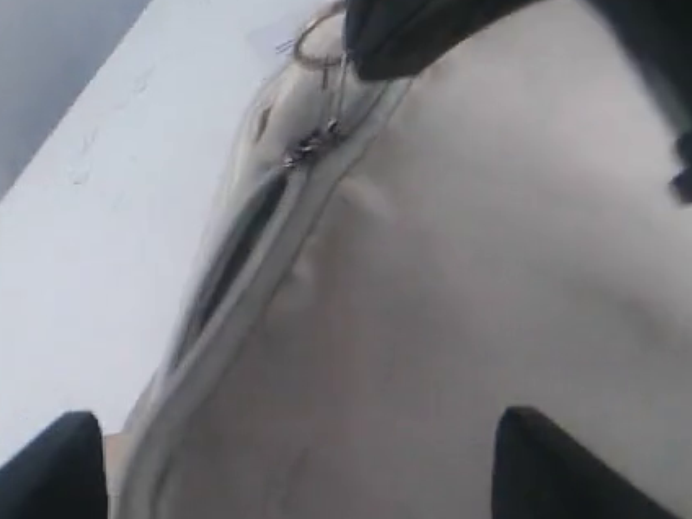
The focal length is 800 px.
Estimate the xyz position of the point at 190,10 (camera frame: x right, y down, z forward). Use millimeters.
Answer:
(-97, -155, 494)

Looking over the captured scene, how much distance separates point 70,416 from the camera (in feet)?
0.351

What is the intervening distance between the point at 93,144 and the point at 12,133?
162mm

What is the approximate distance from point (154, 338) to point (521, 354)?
0.614 ft

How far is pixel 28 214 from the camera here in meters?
0.458

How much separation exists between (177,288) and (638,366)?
222 mm

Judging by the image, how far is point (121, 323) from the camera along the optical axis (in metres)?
0.402

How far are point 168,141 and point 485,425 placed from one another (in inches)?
10.13

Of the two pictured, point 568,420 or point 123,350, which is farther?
point 123,350

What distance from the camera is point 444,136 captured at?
0.356 m

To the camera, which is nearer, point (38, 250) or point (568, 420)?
point (568, 420)

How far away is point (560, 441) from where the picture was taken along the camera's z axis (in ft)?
0.343

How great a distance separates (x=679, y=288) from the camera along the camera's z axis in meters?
0.285

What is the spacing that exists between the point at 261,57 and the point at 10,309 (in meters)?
0.199

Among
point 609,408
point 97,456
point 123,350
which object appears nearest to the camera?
point 97,456

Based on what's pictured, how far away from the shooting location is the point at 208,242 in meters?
0.394

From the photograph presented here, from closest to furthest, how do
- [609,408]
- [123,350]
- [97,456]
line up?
[97,456] → [609,408] → [123,350]

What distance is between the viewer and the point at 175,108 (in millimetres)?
459

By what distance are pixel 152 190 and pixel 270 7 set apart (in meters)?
0.133

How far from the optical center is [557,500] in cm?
9.5

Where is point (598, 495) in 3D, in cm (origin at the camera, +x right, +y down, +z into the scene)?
(2.8, 2.6, 9.3)

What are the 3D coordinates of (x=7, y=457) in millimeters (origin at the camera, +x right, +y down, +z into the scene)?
(-167, 98, 389)
